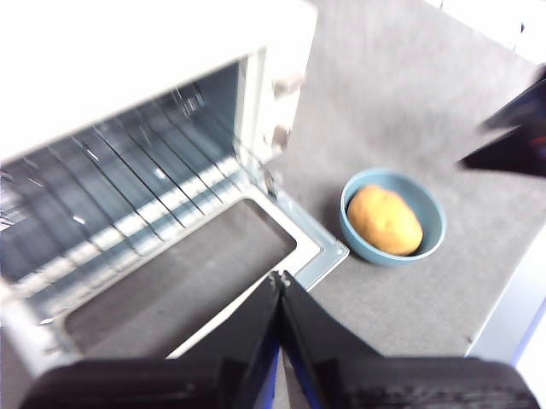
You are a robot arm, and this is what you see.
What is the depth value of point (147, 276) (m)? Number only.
0.418
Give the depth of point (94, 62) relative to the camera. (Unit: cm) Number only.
28.8
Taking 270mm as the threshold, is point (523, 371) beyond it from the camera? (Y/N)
Y
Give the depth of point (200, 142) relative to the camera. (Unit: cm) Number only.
49.2
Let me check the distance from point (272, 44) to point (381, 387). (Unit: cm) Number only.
33.8
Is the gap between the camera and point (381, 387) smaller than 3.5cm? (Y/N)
N
